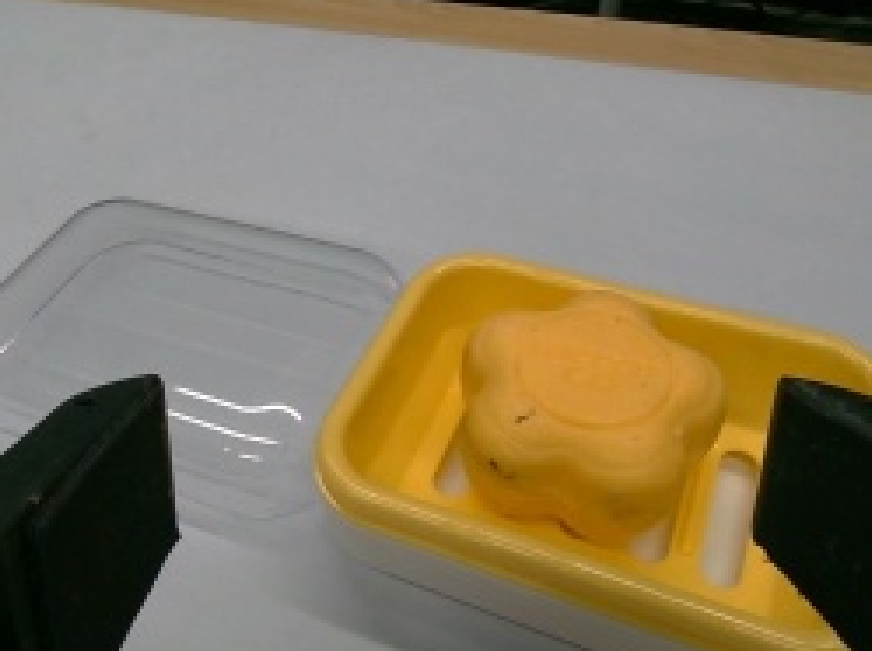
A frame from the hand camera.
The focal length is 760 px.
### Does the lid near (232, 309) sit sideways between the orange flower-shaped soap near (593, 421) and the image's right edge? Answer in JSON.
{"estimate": "no"}

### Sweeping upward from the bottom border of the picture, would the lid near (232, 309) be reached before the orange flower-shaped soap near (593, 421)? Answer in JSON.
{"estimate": "no"}

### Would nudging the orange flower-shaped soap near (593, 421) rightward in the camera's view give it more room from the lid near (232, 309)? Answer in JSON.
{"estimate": "yes"}

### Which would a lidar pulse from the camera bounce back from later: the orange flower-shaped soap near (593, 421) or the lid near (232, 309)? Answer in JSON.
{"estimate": "the lid"}

